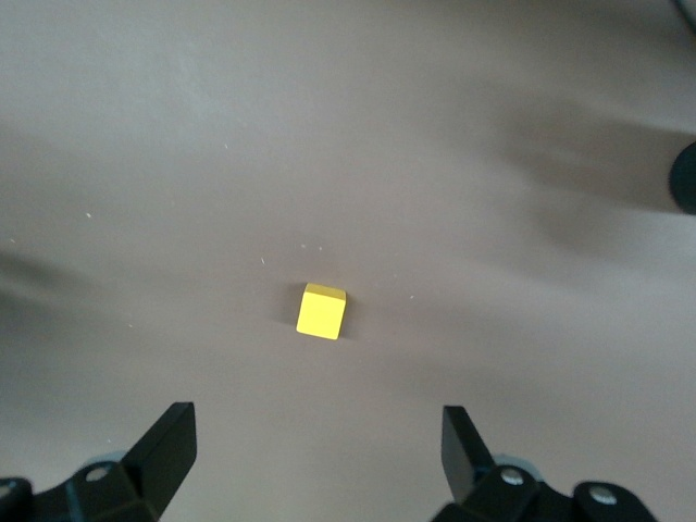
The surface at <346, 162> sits 503 mm from the camera.
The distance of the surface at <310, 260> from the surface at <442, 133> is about 220 mm.
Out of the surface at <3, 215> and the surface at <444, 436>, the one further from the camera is the surface at <3, 215>.
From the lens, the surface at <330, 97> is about 488 mm away.
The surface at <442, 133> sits 497 mm from the camera.
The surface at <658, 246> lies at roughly 525 mm from the camera.
